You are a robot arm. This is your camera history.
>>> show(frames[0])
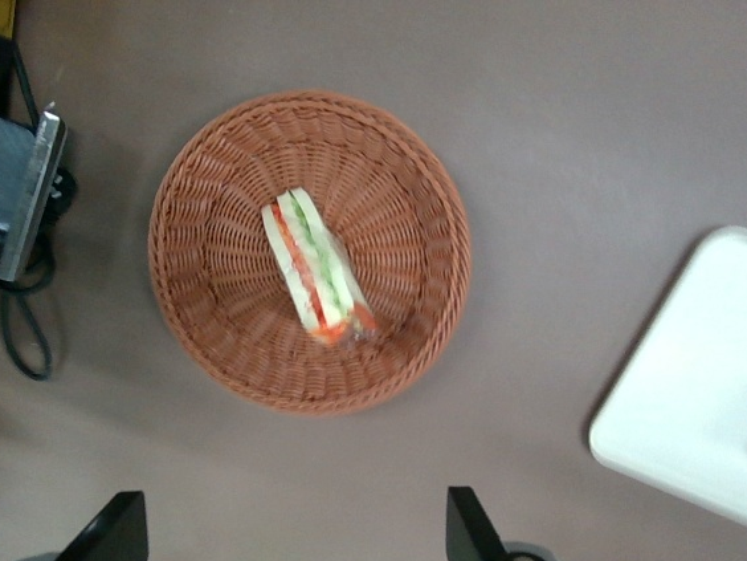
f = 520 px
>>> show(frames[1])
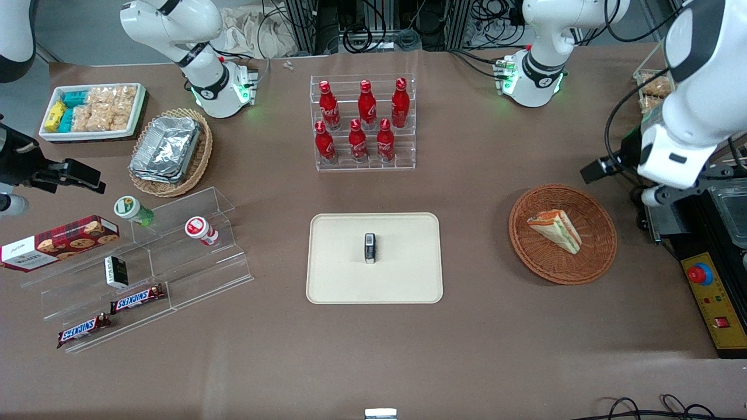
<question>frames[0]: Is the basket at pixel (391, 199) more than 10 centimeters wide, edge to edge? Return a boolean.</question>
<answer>true</answer>
